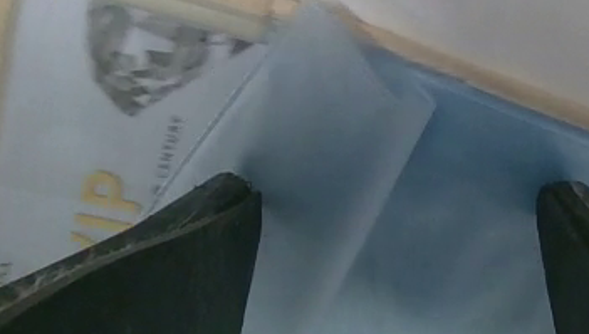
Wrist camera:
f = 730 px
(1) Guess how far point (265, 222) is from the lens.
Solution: roughly 159 millimetres
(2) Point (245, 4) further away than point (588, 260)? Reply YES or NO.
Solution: YES
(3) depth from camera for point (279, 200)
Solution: roughly 156 millimetres
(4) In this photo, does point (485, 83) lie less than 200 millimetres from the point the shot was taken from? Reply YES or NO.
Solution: YES
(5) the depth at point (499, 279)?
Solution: roughly 159 millimetres
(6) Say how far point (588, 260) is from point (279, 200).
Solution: roughly 68 millimetres
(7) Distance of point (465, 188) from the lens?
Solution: roughly 152 millimetres
